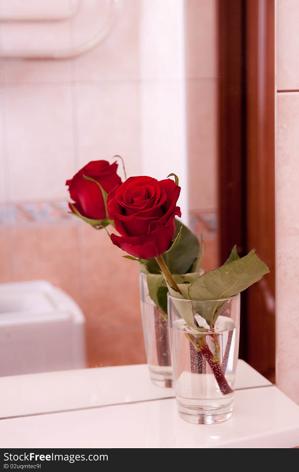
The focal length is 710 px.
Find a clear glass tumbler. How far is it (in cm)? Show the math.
Pixel: (204, 357)
Opposite edges: (204, 301), (205, 423)
Apparent span = sqrt((205 - 204)^2 + (423 - 301)^2) = 122 px
True span: about 12.4 cm
Depth = focal length * true span / apparent span = 710 * 12.4 / 122 = 72.2 cm
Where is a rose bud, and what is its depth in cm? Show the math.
Pixel: (143, 215)
Opposite edges: (140, 258), (147, 177)
Apparent span = sqrt((147 - 140)^2 + (258 - 177)^2) = 81 px
True span: about 7.5 cm
Depth = focal length * true span / apparent span = 710 * 7.5 / 81 = 65.7 cm
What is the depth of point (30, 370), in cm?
80.3
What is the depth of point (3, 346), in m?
0.789
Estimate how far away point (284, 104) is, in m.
0.809
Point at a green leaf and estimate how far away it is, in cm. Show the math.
Pixel: (228, 278)
Opposite edges: (189, 295), (265, 264)
Apparent span = sqrt((265 - 189)^2 + (295 - 264)^2) = 82 px
True span: about 7.9 cm
Depth = focal length * true span / apparent span = 710 * 7.9 / 82 = 68.4 cm
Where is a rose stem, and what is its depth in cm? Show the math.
Pixel: (204, 346)
Opposite edges: (157, 256), (227, 393)
Apparent span = sqrt((227 - 157)^2 + (393 - 256)^2) = 154 px
True span: about 15.4 cm
Depth = focal length * true span / apparent span = 710 * 15.4 / 154 = 71.0 cm
